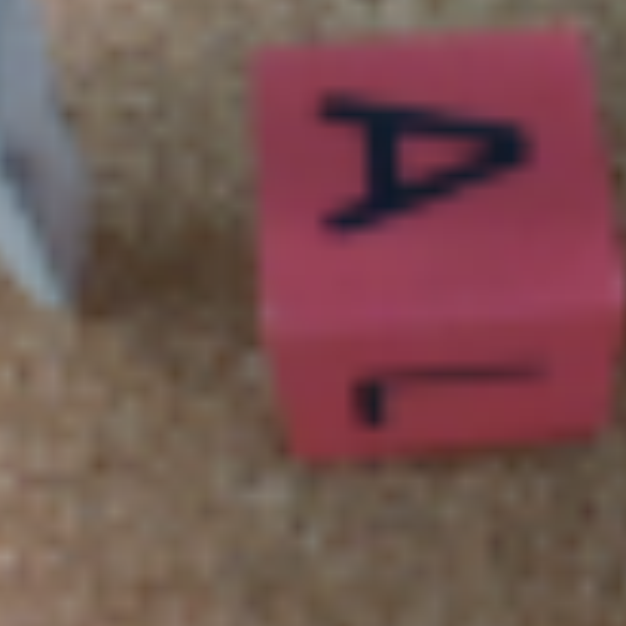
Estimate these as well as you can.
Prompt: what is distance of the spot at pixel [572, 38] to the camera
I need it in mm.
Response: 163 millimetres

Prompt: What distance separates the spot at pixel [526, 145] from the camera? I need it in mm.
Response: 158 millimetres

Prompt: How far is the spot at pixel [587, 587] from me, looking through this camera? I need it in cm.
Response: 17.3 centimetres

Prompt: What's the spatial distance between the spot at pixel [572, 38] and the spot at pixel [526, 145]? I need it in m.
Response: 0.014 metres

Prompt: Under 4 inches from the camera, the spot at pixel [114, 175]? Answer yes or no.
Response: No

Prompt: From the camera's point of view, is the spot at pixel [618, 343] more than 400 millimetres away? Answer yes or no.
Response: No

